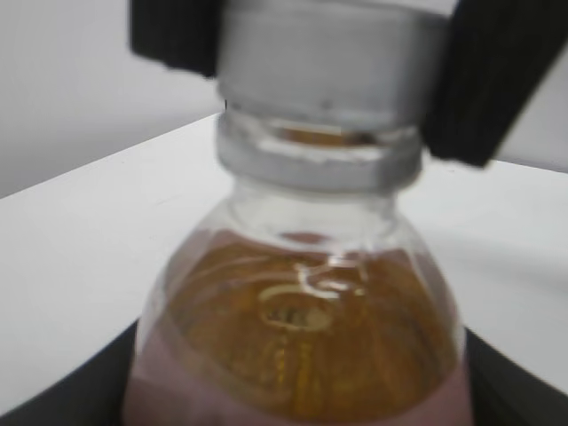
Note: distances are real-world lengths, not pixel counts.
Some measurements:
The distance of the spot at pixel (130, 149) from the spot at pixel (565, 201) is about 46.1 centimeters.
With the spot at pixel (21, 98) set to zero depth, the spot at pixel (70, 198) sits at -9.1 centimeters.
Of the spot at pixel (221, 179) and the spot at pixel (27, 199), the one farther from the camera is the spot at pixel (221, 179).
